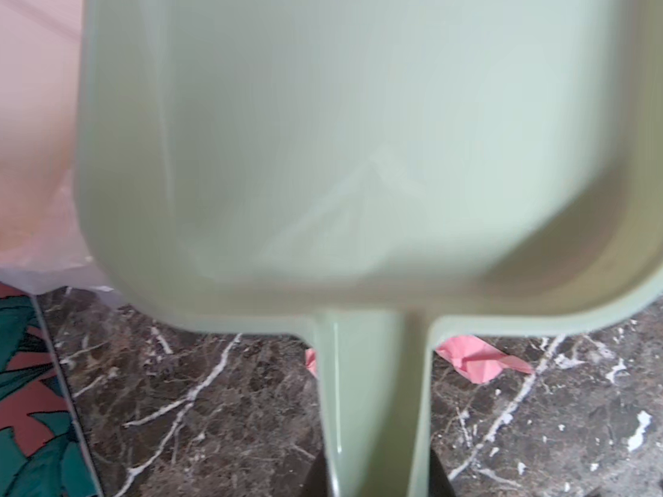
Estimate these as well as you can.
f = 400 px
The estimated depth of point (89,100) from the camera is 87 mm.
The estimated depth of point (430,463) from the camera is 84 mm.
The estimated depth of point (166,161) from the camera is 105 mm.
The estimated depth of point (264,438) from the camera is 415 mm.
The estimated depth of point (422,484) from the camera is 71 mm.
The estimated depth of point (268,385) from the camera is 422 mm.
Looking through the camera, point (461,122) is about 88 mm away.
